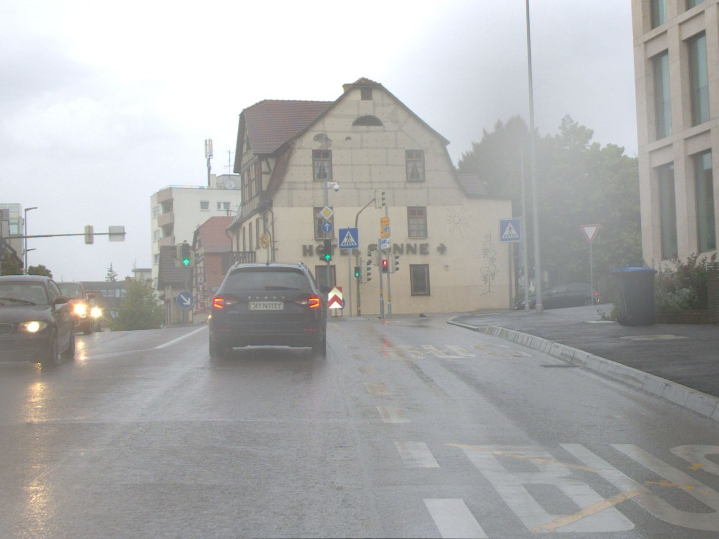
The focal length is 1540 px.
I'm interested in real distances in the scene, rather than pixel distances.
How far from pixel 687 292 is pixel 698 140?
61.3 ft

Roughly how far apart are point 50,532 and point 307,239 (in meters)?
71.5

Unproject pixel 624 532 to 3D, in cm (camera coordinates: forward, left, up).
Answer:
(853, -147, -144)

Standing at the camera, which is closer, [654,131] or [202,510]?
[202,510]

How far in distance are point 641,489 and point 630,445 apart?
2.30 metres

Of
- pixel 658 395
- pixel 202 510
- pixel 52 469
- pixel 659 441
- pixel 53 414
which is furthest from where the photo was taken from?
pixel 658 395

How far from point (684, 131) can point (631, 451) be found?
130 feet

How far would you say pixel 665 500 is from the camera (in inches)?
383

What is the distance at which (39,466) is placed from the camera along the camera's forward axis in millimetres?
11065

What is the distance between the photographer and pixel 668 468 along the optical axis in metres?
11.0

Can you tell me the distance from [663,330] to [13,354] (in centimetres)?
1056

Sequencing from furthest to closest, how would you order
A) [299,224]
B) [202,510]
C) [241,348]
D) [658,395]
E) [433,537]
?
1. [299,224]
2. [241,348]
3. [658,395]
4. [202,510]
5. [433,537]

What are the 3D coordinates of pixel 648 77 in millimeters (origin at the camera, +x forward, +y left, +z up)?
(53058, -9971, 6580)

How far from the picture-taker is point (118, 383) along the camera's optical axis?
59.5ft

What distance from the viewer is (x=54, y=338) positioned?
75.5ft

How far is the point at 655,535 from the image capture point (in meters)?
8.43

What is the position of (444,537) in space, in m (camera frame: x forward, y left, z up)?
(8.28, -0.46, -1.43)

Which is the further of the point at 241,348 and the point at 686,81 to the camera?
the point at 686,81

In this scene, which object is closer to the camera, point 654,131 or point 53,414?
point 53,414

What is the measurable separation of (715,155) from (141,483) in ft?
138

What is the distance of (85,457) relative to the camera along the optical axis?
11.3 meters

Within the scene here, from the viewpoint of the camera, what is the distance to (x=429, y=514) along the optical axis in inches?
355

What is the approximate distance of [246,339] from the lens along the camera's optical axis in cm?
2225
